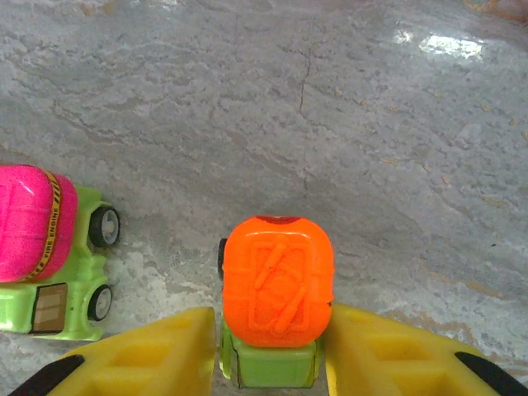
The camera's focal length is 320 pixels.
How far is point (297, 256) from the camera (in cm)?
7.1
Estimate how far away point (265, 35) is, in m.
0.107
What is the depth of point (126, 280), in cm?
10.7
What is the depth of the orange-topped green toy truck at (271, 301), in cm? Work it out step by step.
Actual size ≈ 2.4 cm
Endpoints: (223, 301), (331, 301)
Apparent size = 331 - 223 = 108 px
Distance from the camera = focal length × actual size / apparent size = 320 × 2.4 / 108 = 7.1 cm
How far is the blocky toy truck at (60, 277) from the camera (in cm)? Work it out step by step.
Actual size ≈ 4.4 cm
Endpoints: (60, 175), (60, 338)
Apparent size = 338 - 175 = 163 px
Distance from the camera = focal length × actual size / apparent size = 320 × 4.4 / 163 = 8.6 cm
